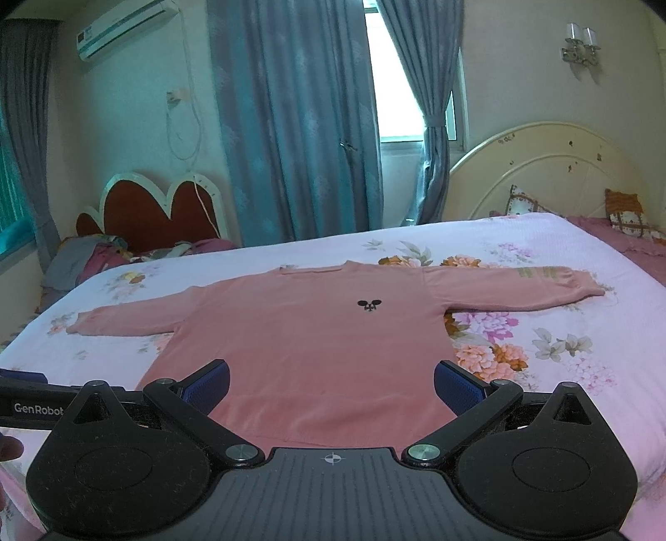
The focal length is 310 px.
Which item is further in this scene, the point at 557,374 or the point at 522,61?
the point at 522,61

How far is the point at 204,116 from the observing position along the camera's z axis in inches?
61.92

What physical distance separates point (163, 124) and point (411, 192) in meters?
1.619

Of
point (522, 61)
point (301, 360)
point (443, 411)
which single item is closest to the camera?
point (443, 411)

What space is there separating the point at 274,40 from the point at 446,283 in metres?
1.555

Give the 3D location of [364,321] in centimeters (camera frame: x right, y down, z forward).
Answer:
(5.9, 6.2, 54.7)

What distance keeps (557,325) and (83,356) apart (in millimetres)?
959

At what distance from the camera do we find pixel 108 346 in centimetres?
54.7

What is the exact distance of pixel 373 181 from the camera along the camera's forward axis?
61.81 inches

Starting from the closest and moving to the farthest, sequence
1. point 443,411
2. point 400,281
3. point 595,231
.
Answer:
point 443,411
point 400,281
point 595,231

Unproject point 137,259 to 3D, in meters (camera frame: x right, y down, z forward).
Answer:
(-1.112, -0.156, 1.541)

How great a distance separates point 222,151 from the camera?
1.671 metres

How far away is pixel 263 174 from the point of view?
5.323 feet

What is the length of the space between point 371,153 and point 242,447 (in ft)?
5.347

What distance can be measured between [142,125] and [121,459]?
7.390 feet

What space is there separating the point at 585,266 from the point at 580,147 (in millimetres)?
1500

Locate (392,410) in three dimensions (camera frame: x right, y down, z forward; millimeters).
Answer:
(76, 155, 360)

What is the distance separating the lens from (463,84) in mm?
1371

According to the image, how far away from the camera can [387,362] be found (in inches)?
17.41

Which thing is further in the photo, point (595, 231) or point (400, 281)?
point (595, 231)

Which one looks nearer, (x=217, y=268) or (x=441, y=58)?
(x=217, y=268)

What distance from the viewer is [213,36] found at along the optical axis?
1.246 meters

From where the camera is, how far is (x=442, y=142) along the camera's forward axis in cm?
145.7
